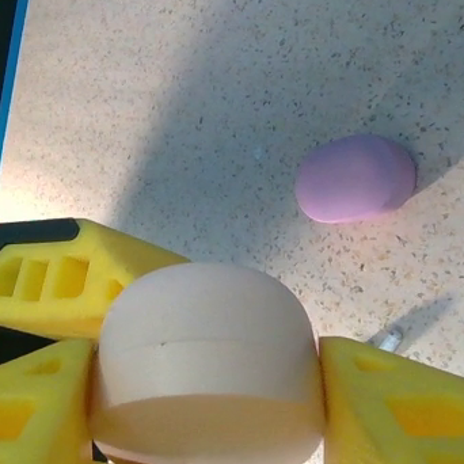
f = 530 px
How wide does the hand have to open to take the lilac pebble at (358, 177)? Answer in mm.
Approx. 40 millimeters
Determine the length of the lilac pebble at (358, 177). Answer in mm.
Approx. 59 millimeters
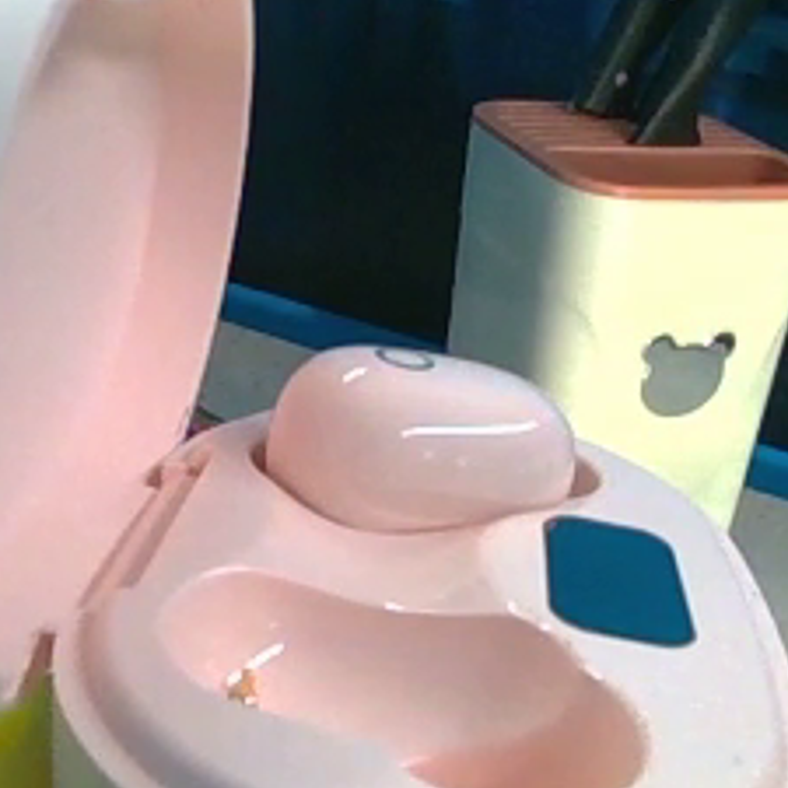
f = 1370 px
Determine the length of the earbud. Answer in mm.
Approx. 20 millimeters
